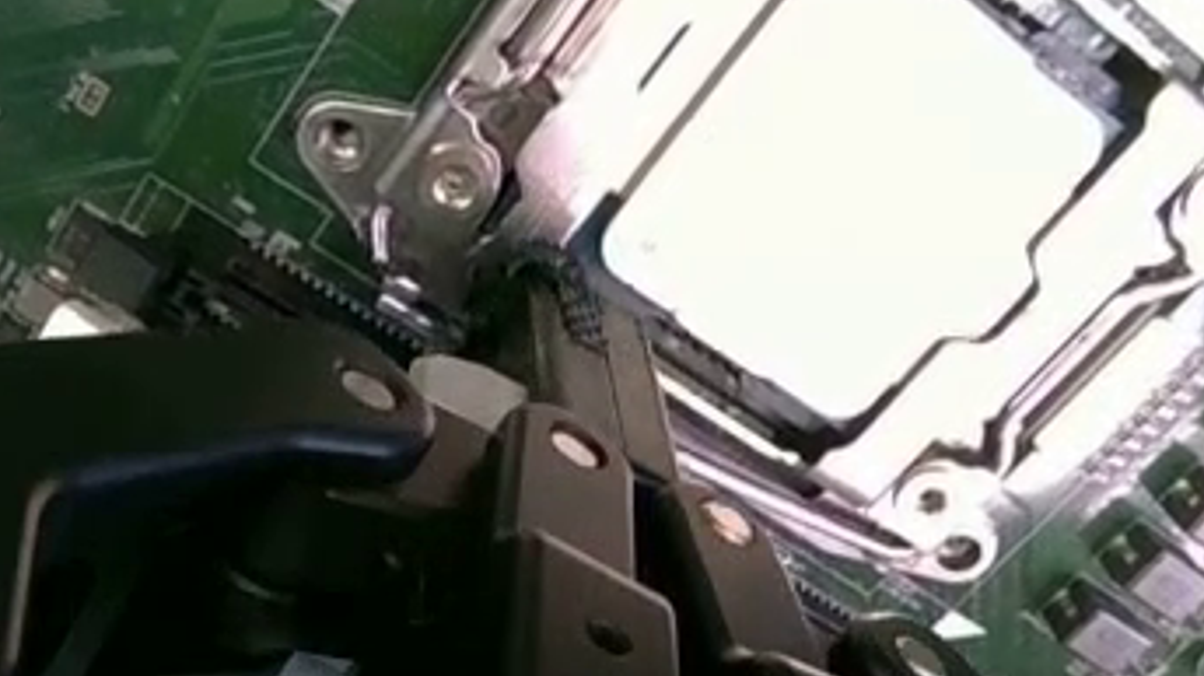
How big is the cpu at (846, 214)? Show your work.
Actual size ~ 4.4 cm
Edge pixels: (731, 358), (996, 27)
Apparent size = sqrt((996 - 731)**2 + (358 - 27)**2) = 424 px
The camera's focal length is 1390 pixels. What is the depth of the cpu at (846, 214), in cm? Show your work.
Depth = focal length * actual size / apparent size = 1390 * 4.4 / 424 = 14.4 cm
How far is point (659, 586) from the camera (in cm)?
11.9
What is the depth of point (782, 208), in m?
0.149
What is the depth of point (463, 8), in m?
0.148
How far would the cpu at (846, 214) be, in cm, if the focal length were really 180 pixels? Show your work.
Depth = focal length * actual size / apparent size = 180 * 4.4 / 424 = 1.9 cm
